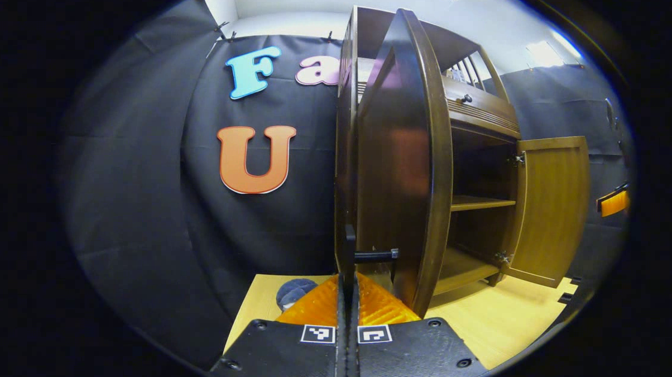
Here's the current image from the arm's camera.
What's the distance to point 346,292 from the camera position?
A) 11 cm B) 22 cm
A

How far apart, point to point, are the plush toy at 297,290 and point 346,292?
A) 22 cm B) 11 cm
A

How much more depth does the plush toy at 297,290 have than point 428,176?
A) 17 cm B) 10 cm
A

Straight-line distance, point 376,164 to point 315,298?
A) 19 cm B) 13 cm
A

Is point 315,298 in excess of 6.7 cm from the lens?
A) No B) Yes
B

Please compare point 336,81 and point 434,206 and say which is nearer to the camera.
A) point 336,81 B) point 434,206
B

